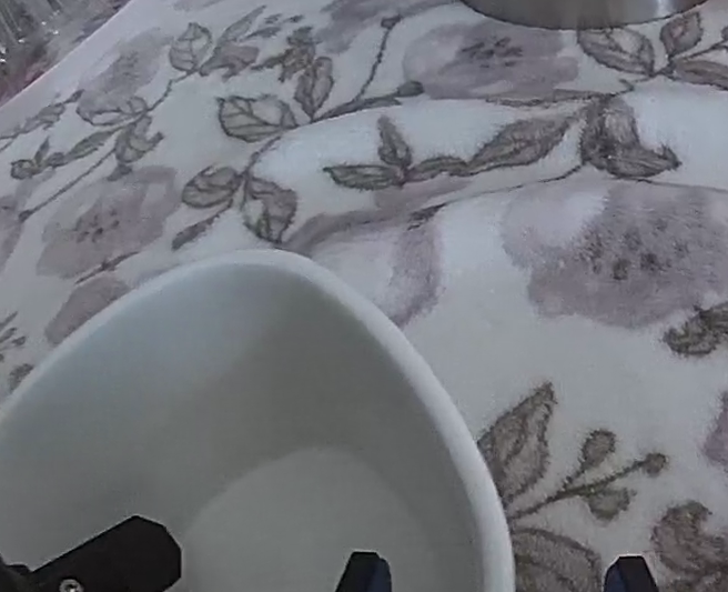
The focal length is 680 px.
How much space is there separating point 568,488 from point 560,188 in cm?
9.1

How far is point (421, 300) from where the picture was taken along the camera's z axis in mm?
190

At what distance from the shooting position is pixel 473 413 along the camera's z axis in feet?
0.55

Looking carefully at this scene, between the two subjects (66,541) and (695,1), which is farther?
(695,1)

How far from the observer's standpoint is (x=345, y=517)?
15.9cm

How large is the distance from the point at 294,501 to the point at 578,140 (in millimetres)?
139

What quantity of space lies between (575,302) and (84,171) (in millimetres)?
234

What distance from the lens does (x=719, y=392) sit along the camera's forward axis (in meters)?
0.15

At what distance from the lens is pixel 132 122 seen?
310 millimetres

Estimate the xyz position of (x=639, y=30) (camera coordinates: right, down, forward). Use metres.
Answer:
(0.103, -0.108, 0.239)

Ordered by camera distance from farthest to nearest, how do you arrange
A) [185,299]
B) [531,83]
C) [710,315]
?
[531,83] → [710,315] → [185,299]

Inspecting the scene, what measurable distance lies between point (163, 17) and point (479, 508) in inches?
14.85

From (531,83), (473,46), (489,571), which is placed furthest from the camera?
(473,46)

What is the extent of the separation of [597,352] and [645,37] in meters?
0.14

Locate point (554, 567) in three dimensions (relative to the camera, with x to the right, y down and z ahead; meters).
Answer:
(0.042, 0.060, 0.139)

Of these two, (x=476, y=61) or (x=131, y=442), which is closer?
(x=131, y=442)

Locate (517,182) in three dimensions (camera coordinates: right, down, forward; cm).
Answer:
(4.6, -3.5, 20.5)

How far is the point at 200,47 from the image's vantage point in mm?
334

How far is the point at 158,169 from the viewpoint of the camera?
0.28 m

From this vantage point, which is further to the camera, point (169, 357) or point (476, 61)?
point (476, 61)

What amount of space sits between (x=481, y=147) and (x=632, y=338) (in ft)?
0.28

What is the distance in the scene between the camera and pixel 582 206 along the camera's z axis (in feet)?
0.63

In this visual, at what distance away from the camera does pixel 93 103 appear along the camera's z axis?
34.1 centimetres
